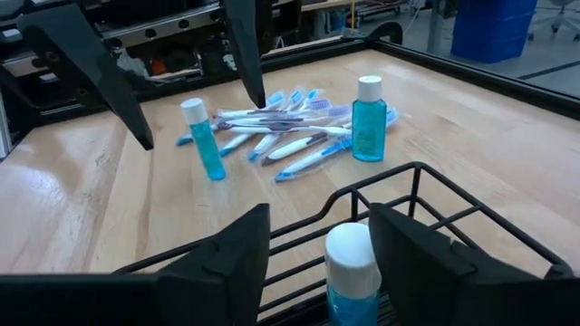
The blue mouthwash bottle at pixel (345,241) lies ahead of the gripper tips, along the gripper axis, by 0.007 m.
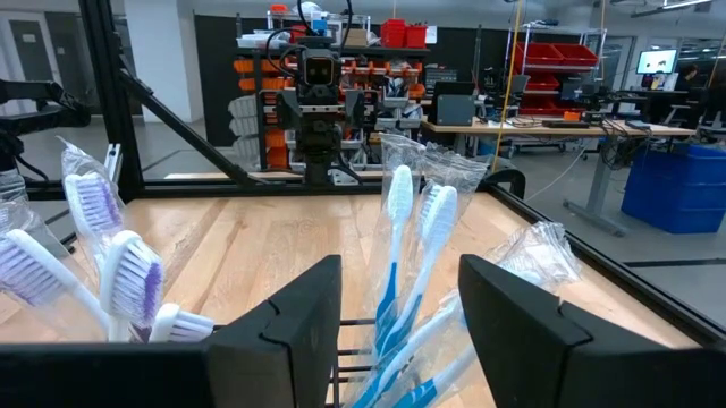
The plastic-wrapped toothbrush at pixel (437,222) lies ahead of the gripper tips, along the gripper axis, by 0.054 m.
